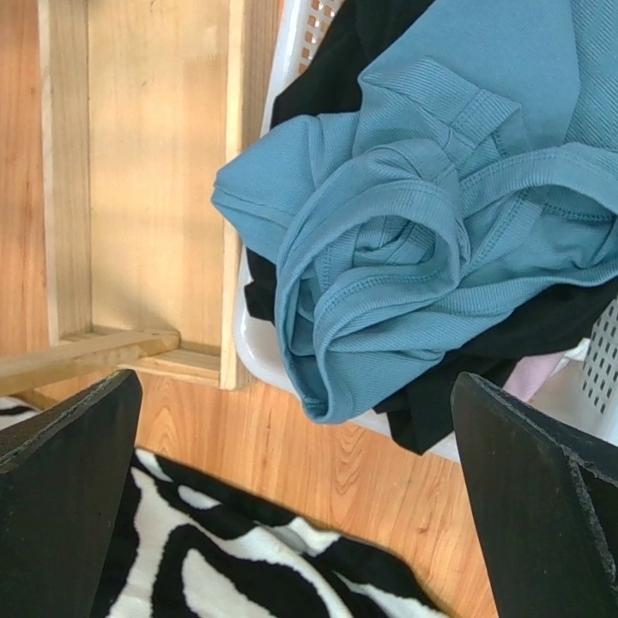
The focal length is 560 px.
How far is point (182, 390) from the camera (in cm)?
58.7
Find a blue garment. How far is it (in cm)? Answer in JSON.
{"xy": [438, 202], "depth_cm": 26.8}
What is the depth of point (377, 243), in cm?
31.8
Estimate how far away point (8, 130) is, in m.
0.653
